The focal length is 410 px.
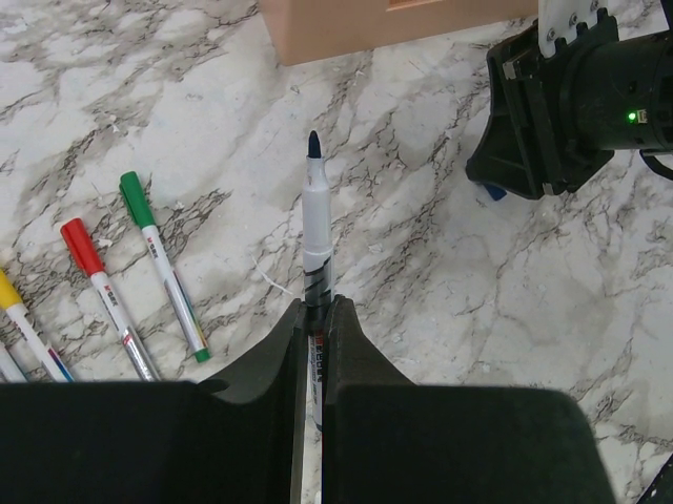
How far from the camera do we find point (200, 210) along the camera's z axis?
29.8 cm

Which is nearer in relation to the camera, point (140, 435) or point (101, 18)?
point (140, 435)

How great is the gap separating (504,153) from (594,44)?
0.264ft

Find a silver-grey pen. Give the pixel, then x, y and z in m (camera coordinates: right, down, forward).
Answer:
(317, 225), at (-0.007, -0.009, 0.120)

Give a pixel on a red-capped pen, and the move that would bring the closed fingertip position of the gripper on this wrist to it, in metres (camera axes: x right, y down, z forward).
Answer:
(103,297), offset (-0.146, 0.008, 0.116)

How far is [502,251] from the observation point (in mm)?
332

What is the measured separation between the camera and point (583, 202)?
356mm

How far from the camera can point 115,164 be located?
294mm

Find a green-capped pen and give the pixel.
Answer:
[161, 264]

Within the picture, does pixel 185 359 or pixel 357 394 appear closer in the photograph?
pixel 357 394

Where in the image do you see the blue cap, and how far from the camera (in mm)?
(493, 191), 338 mm

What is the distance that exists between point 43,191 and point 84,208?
3.0 centimetres

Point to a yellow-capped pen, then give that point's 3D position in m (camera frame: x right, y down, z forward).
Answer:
(26, 327), at (-0.195, 0.043, 0.254)

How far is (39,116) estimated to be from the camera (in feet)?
0.96

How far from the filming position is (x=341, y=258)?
1.010 feet

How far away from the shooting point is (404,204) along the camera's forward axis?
0.33 m

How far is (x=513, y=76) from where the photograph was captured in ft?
0.74

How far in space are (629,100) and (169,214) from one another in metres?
0.28

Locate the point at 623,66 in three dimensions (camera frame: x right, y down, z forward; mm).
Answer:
(140, -94, 201)

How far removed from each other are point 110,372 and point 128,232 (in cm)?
9.4

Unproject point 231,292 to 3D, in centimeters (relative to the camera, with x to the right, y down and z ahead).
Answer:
(-7.6, 2.4, 28.9)

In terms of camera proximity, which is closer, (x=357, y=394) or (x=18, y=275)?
(x=357, y=394)
